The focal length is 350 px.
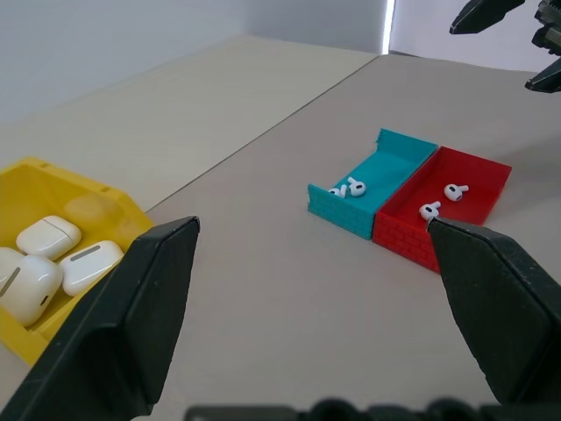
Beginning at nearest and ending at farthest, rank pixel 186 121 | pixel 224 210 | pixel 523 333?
pixel 523 333, pixel 224 210, pixel 186 121

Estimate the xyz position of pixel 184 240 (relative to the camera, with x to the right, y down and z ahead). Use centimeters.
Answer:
(-2.5, 0.7, 9.0)

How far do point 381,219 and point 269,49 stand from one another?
66.1 cm

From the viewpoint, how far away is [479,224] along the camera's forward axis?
0.32 meters

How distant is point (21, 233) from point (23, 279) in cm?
6.7

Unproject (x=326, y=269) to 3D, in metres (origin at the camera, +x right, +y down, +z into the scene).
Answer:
(0.038, 0.048, 0.289)

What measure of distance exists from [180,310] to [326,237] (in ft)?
0.80

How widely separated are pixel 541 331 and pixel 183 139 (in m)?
0.47

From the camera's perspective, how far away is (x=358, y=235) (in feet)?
1.03

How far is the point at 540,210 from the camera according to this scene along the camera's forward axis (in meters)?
0.33

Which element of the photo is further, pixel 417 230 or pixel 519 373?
pixel 417 230

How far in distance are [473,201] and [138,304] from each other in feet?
1.16

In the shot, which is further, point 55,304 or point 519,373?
point 55,304

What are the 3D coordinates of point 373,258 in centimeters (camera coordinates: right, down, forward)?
(7.9, 3.9, 29.6)

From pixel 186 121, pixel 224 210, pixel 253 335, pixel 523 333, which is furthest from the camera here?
pixel 186 121

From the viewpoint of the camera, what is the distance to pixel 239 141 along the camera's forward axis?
0.47 metres

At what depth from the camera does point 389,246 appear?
0.965 ft

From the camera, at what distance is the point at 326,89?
0.60 m

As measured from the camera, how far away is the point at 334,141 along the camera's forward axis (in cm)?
45.3

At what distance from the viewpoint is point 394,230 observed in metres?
0.28

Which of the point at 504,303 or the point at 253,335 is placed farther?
the point at 253,335

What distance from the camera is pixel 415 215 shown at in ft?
1.07

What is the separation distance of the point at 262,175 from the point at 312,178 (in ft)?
0.19
